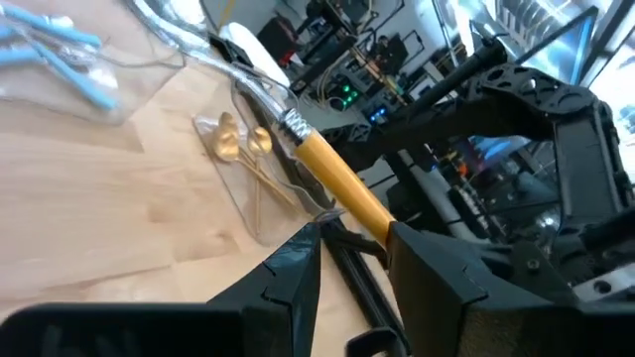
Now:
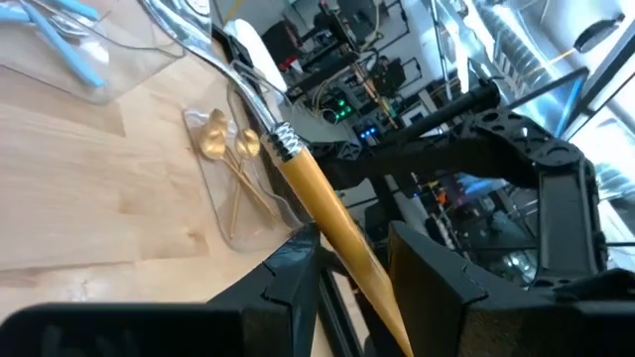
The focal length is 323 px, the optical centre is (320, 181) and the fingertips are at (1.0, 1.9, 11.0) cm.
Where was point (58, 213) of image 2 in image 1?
[95, 230]
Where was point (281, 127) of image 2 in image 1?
[288, 114]
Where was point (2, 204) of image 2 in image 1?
[47, 229]
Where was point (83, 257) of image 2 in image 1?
[123, 267]
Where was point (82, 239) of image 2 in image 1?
[121, 251]
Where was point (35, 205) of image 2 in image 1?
[74, 226]
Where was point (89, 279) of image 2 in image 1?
[134, 285]
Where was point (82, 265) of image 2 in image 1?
[125, 274]
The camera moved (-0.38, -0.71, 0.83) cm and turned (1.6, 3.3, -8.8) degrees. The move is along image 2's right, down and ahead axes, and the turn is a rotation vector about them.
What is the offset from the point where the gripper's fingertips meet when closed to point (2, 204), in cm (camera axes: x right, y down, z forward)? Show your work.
In image 1: (47, 229)
Lens distortion: small
Without the rotation = (47, 229) rotated by (-1.6, -3.3, 8.8) degrees = (7, 195)
Shift in y = 195 − 204 = -9 px, too small to triangulate
Depth by eye ≈ 22.9 cm
Right of the camera ≈ -22.8 cm
Down from the camera ≈ 1.7 cm
From the fingertips = (right, down, depth) − fingertips = (-22.8, 1.7, 22.9) − (1.0, 1.9, 11.0) = (-23.8, -0.2, 11.9) cm
Would closing now pinch that exact spot? no
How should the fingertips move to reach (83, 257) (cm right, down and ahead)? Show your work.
In image 1: (123, 267)
Lens distortion: small
Without the rotation = (123, 267) rotated by (-1.6, -3.3, 8.8) degrees = (83, 246)
Shift in y = 246 − 257 = -11 px
Pixels from centre = 246 − 181 = 65 px
Depth = (focal length × move down − pixels from centre × move ahead) ÷ shift = (323 × (-0.71) − 65 × 0.83) ÷ (-11) = (-229.33 − 53.95) ÷ (-11) = -283.28 ÷ (-11) = 25.8 cm
Right of the camera ≈ -19.2 cm
Down from the camera ≈ 6.1 cm
From the fingertips = (right, down, depth) − fingertips = (-19.2, 6.1, 25.8) − (1.0, 1.9, 11.0) = (-20.2, 4.2, 14.8) cm
Would closing now pinch that exact spot? no
